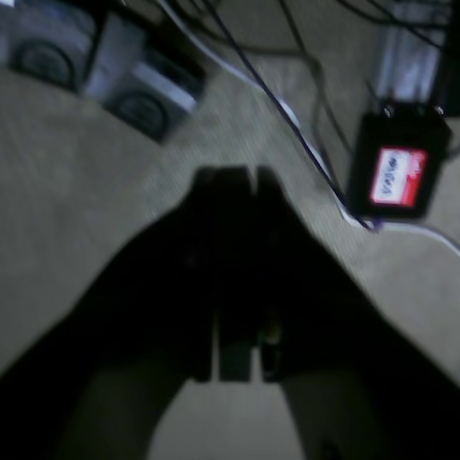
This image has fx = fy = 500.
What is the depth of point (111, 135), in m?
0.655
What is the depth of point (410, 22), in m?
0.470
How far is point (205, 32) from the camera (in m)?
0.573
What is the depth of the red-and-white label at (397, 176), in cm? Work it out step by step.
Physical size ≈ 5.0 cm
Endpoints: (375, 171), (420, 182)
Apparent size = √((420 - 375)² + (182 - 171)²) = 46 px
Depth = focal length × physical size / apparent size = 500 × 5.0 / 46 = 54.3 cm
